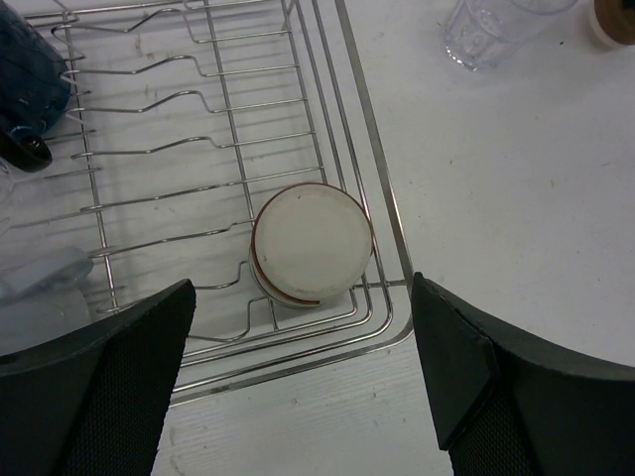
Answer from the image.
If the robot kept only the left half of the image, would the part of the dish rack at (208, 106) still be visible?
yes
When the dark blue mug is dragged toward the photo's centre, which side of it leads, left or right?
right
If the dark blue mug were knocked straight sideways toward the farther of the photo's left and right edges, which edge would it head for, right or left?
right
